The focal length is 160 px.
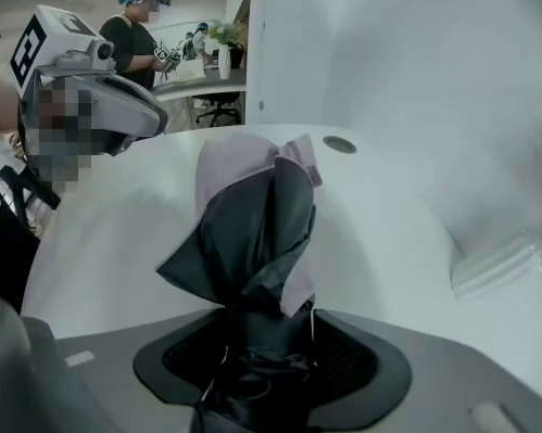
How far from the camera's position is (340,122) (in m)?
0.39

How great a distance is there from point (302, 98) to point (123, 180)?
0.50m

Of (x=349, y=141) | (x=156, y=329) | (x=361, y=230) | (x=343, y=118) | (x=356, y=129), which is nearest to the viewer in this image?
(x=156, y=329)

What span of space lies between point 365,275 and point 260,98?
514 mm

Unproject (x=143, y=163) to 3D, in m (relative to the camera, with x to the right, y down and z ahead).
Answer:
(-0.203, -0.090, 0.220)

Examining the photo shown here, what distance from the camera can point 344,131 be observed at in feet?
1.11

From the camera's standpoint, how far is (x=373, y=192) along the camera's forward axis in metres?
0.21

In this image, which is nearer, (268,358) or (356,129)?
(268,358)

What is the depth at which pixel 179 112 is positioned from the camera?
2.30 metres

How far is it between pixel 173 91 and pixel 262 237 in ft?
3.87

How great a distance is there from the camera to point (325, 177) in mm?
217

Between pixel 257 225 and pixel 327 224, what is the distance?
9.6 cm

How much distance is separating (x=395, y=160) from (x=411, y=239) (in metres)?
0.18

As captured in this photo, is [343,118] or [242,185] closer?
[242,185]

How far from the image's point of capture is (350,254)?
0.14m

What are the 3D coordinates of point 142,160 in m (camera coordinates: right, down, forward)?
(-0.212, -0.098, 0.227)

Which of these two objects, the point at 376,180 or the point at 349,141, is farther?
the point at 349,141

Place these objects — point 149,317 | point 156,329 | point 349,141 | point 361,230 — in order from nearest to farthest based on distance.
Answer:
point 156,329 < point 149,317 < point 361,230 < point 349,141

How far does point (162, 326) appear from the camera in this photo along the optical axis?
0.06 metres

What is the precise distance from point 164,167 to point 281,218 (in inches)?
8.29

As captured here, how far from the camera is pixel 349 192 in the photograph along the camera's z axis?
202 mm

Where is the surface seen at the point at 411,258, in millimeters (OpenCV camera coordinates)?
(156, 44, 146)

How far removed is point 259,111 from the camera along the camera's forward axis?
46.1 centimetres
